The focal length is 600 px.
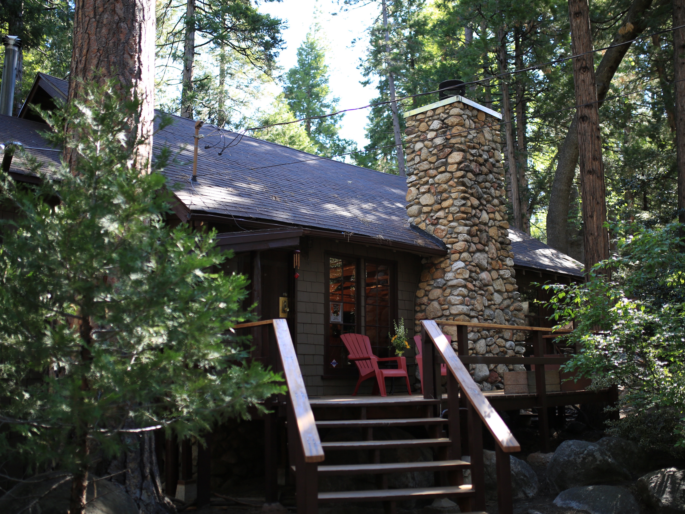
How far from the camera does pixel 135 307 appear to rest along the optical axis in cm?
295

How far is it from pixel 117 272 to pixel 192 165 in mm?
5245

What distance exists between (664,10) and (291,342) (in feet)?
42.2

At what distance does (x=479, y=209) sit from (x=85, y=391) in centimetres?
752

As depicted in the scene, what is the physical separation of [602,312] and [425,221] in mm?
3737

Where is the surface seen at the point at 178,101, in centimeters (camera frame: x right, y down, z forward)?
(-513, -485, 1891)

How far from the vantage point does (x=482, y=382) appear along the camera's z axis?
8.56 metres

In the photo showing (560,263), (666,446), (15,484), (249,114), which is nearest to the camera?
(15,484)

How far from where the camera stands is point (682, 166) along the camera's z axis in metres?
12.3

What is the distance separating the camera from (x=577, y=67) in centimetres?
925

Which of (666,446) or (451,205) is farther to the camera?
(451,205)

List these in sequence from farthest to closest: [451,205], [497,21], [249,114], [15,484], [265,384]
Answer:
1. [249,114]
2. [497,21]
3. [451,205]
4. [15,484]
5. [265,384]

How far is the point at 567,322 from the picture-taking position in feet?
22.1

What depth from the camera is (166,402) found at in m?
3.12

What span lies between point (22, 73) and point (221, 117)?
490 cm

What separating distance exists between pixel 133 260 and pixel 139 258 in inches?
2.0

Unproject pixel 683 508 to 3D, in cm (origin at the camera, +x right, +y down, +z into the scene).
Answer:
(295, 217, 520)

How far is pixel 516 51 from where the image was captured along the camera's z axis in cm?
1816

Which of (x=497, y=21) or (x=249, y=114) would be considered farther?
(x=249, y=114)

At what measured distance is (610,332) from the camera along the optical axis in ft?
20.5

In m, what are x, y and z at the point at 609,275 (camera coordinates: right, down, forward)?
(3.90, 0.28, 8.78)

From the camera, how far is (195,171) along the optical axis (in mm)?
7745

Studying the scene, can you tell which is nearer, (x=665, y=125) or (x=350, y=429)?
(x=350, y=429)
